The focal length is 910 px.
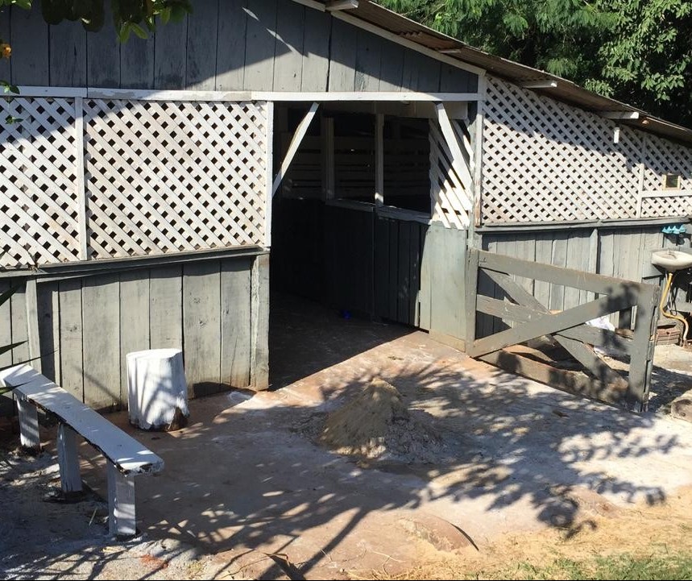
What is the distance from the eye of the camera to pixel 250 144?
806cm

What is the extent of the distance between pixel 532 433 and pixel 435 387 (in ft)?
4.89

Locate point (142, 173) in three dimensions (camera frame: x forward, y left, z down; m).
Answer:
(7.48, 1.67, -0.96)

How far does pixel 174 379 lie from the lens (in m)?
7.39

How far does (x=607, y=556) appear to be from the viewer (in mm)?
5336

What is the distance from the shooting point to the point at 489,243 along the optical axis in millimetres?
9953

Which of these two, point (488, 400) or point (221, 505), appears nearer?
point (221, 505)

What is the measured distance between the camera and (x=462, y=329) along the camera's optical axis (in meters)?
9.97

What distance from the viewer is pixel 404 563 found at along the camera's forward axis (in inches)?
202

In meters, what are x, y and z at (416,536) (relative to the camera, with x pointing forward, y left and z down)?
(5.46, -0.42, 1.48)

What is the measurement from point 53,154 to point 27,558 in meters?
3.30

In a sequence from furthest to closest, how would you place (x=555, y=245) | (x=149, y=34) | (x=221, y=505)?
(x=555, y=245)
(x=149, y=34)
(x=221, y=505)

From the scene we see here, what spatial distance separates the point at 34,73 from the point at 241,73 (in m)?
1.78

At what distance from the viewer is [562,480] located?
21.4ft

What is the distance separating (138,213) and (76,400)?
1.88 meters

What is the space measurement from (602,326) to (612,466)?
12.7 ft

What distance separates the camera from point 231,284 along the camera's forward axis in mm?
8203

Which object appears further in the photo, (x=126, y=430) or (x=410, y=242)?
(x=410, y=242)

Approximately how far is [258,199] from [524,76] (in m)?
3.18

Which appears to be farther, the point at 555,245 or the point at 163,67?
the point at 555,245

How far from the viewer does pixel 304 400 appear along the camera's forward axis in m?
8.28

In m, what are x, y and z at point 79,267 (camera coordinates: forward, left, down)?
(7.20, 2.12, -0.19)

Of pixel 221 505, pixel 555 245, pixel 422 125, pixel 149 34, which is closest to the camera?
pixel 221 505
